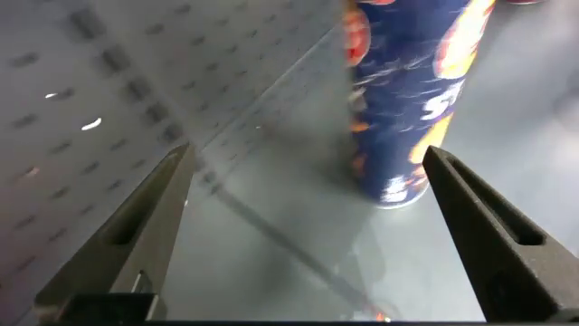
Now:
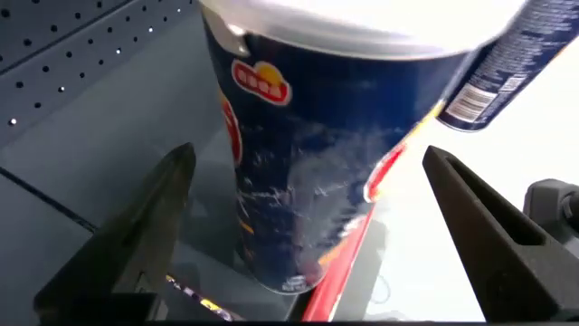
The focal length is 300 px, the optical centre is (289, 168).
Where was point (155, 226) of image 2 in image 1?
on the gripper
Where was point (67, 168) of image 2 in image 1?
[275, 204]
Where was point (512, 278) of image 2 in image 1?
on the gripper
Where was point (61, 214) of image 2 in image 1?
[276, 246]
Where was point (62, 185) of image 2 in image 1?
[274, 219]
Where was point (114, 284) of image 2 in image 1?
on the gripper
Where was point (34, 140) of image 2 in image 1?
[247, 176]
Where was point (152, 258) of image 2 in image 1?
on the gripper
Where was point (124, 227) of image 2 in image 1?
on the gripper
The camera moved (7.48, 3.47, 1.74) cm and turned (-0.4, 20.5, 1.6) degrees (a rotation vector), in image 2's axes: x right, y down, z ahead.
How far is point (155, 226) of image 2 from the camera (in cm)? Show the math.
Match in image 1: it moves with the camera, so can't triangulate
Depth by eye ≈ 8.8 cm
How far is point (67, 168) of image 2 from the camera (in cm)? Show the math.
Match in image 1: (275, 204)
Lens distortion: small
Corrected for the turn = (275, 204) rotated by (0.4, -20.5, -1.6) degrees = (162, 207)
Parallax in x = 162 − 67 = 95 px
Pixels from centre = 162 − 289 = -127 px
Depth = (focal length × move right − pixels from centre × move ahead) / parallax = (300 × 7.48 − (-127) × 1.74) / 95 = (2244 − (-220.98)) / 95 = 2464.98 / 95 = 25.9 cm
